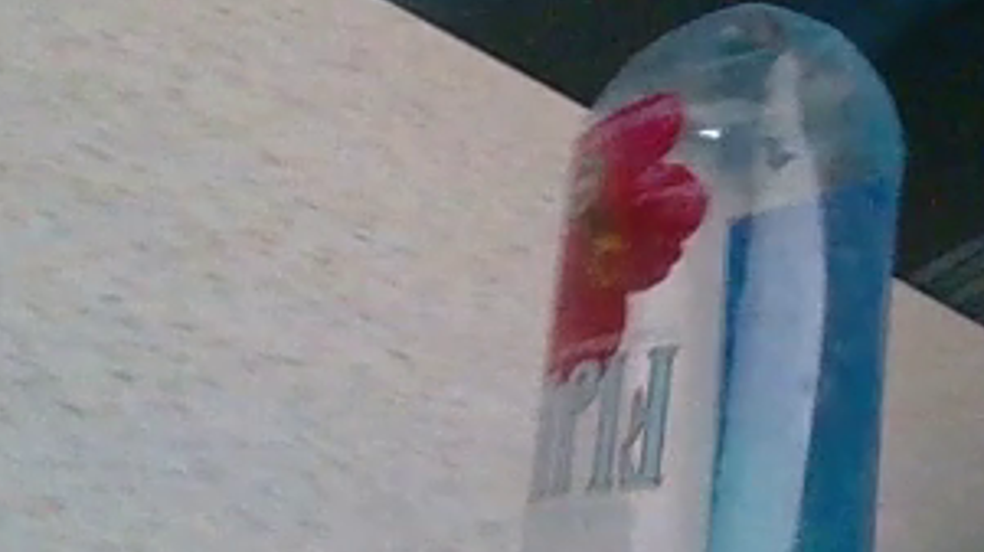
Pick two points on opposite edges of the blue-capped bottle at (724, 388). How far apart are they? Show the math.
True size ≈ 6.1 cm
Edge pixels: (547, 366), (881, 408)
Size in the image = √((881 − 547)² + (408 − 366)²) = 337 px
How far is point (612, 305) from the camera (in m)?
0.222
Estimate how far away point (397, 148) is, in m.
0.494
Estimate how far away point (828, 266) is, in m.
0.216
